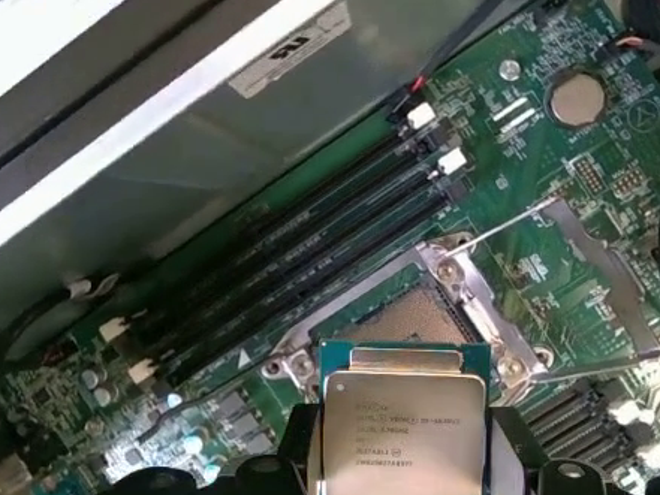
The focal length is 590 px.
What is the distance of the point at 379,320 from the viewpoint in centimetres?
23.6

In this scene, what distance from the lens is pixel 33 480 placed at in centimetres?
24.9

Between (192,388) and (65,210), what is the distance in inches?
5.06

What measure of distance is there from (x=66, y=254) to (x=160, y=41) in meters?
0.11

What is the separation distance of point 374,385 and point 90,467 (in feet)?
0.59

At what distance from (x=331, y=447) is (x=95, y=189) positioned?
83 mm

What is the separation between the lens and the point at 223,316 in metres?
0.25

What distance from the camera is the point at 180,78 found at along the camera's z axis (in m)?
0.09

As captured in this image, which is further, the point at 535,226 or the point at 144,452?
the point at 144,452

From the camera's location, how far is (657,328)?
0.741ft

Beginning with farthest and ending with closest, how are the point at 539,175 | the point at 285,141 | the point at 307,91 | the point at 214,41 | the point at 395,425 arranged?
the point at 539,175, the point at 285,141, the point at 307,91, the point at 395,425, the point at 214,41

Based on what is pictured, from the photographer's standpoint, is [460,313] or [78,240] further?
[460,313]

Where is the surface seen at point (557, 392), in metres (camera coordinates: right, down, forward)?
(0.092, 0.059, 0.232)

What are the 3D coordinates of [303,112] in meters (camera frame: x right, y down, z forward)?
(-0.008, -0.042, 0.186)

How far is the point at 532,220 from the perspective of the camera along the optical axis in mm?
231

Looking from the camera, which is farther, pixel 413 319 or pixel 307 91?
pixel 413 319

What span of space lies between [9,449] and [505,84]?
250 mm

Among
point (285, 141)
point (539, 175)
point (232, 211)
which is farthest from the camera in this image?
point (232, 211)

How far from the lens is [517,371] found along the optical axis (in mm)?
228

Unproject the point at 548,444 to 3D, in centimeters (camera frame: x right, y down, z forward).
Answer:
(8.8, 7.9, 23.0)

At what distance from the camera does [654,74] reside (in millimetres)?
239

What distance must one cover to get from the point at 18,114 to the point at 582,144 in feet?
0.66

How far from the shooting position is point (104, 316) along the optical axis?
0.26 meters
